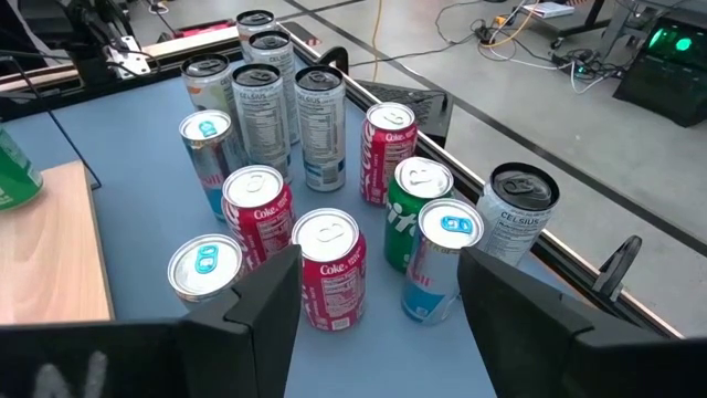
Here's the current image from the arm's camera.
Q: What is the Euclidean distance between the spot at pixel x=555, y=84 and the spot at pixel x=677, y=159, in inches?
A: Close to 33.6 in.
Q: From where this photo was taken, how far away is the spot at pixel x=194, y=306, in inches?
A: I'd say 9.7 in.
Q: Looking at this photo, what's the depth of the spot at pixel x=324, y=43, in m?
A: 2.782 m, roughly.
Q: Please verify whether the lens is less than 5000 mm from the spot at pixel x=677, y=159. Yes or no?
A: yes
